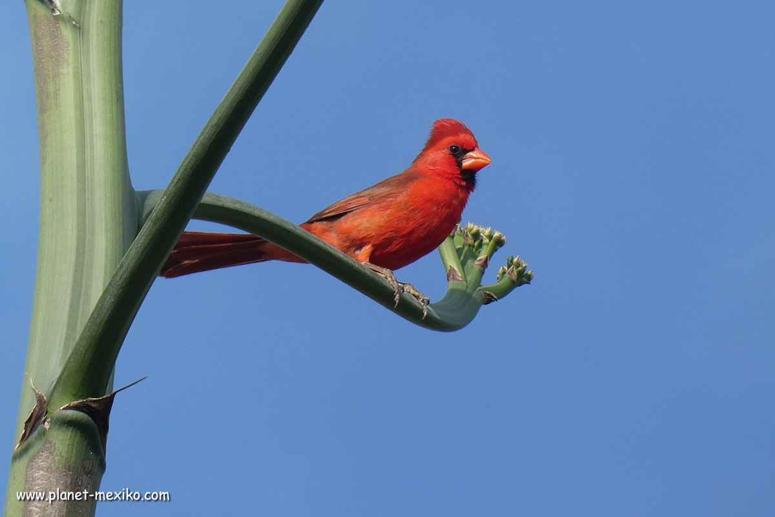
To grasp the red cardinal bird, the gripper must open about 2.6 inches.
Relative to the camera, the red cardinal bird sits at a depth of 29.7 inches.
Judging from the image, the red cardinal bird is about 8.1 inches long.
